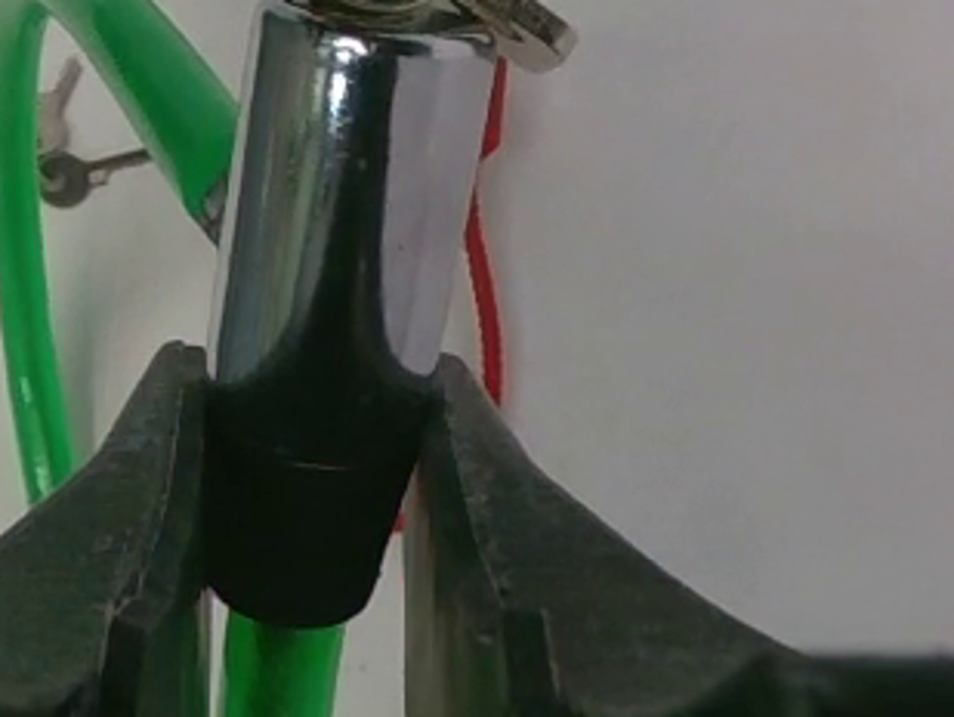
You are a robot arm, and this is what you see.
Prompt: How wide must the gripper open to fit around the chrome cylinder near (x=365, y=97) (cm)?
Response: approx. 2.0 centimeters

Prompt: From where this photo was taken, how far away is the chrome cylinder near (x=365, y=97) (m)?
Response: approx. 0.109 meters

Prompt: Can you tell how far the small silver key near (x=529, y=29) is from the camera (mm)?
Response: approx. 116 millimeters

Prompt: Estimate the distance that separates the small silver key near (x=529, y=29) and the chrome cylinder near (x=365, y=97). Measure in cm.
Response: approx. 1.7 centimeters

